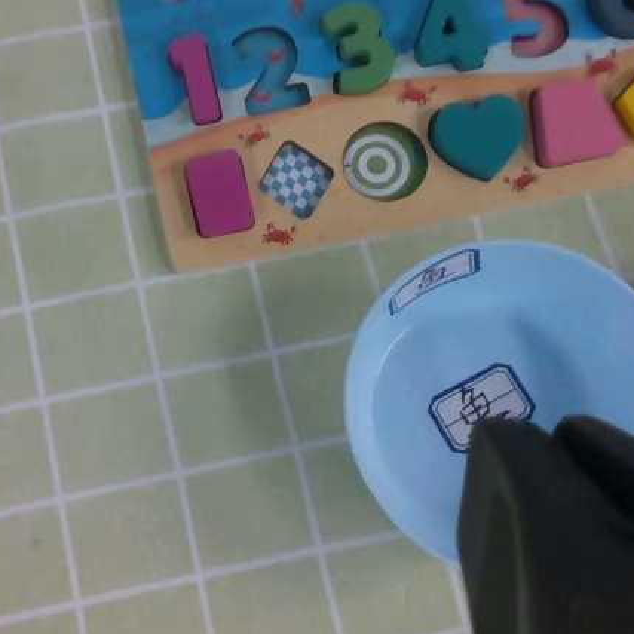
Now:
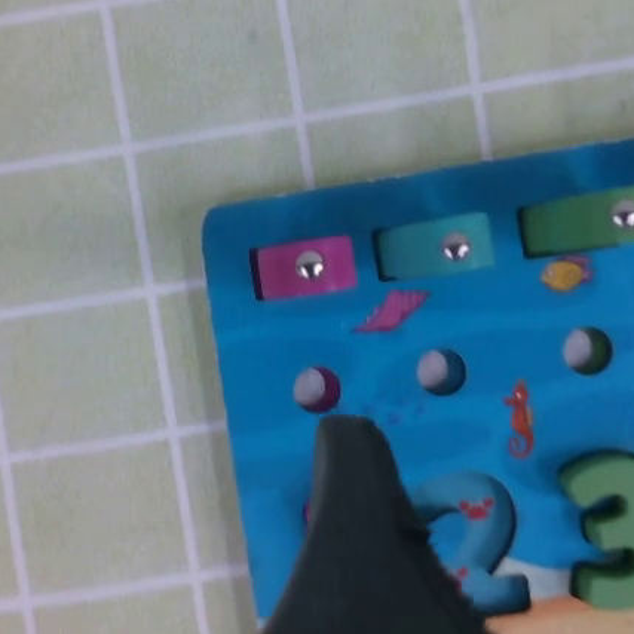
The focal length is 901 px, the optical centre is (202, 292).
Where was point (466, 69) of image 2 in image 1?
out of view
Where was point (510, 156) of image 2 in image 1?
out of view
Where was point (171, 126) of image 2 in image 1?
out of view
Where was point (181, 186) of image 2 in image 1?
out of view
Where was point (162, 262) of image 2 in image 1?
out of view
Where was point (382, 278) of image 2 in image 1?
out of view
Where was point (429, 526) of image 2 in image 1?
[248, 67]
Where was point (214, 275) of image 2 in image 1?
out of view
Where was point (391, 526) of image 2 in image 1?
on the gripper
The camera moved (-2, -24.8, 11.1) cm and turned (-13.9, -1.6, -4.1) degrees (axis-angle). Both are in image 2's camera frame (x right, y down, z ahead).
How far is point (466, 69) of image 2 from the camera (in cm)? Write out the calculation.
Match in image 1: out of view, so can't triangulate
Estimated depth: about 23.8 cm
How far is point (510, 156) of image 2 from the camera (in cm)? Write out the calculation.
Match in image 1: out of view, so can't triangulate
Estimated depth: about 23.8 cm
